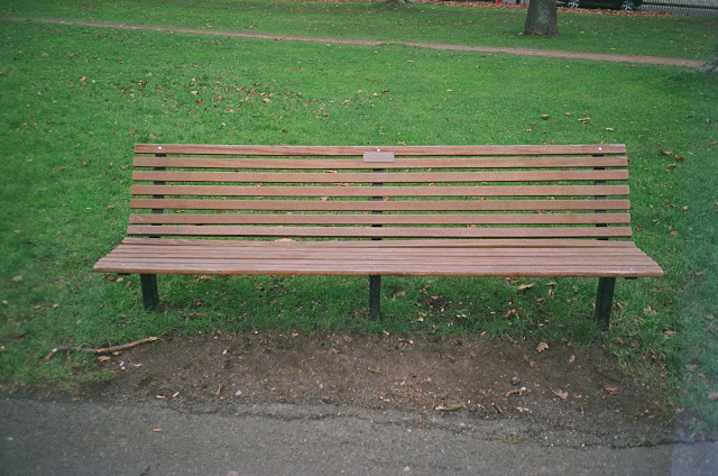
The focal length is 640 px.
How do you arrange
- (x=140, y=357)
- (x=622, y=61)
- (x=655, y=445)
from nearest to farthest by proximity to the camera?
(x=655, y=445) < (x=140, y=357) < (x=622, y=61)

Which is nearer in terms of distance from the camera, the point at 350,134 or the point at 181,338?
the point at 181,338

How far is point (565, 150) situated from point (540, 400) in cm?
169

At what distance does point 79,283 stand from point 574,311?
3.28m

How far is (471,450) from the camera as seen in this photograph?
9.78 feet

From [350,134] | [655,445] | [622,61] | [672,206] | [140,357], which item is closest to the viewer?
[655,445]

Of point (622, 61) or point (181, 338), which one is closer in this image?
point (181, 338)

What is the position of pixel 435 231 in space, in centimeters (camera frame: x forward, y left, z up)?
(421, -50, 4)

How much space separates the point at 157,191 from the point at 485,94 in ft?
20.6

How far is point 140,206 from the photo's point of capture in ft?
13.6

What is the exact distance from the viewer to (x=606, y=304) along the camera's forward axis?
12.8 ft

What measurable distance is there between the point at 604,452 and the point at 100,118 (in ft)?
21.1

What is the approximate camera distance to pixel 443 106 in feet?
28.2

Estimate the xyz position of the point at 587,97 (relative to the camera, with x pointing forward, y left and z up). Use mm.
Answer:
(9344, -3310, 2042)

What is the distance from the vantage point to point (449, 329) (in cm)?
398

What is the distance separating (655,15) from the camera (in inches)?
854

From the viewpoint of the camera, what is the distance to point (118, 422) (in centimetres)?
314

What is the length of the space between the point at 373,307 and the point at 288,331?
21.3 inches

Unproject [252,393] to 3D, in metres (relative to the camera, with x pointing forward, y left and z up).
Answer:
(3.40, 0.56, -0.82)

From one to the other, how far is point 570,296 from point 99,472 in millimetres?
3064

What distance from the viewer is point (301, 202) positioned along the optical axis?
4234 mm

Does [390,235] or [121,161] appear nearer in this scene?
[390,235]

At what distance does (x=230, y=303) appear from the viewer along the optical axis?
425 cm
